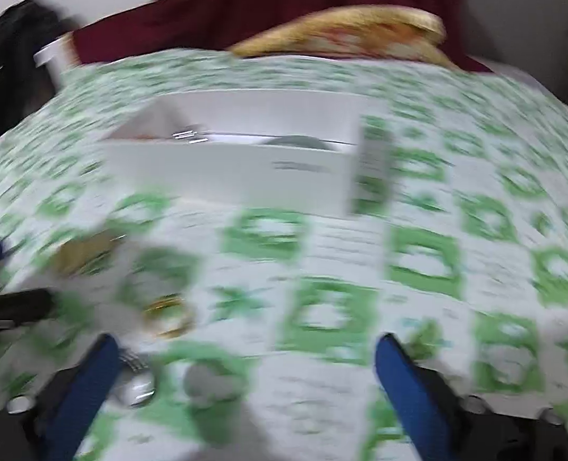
- Depth to point (113, 51), please.
- 48.4 centimeters
- Depth to point (411, 176), please.
- 21.6 centimeters
- Depth to point (133, 134), please.
- 24.0 centimeters
- Depth to point (239, 365), please.
- 12.8 centimeters
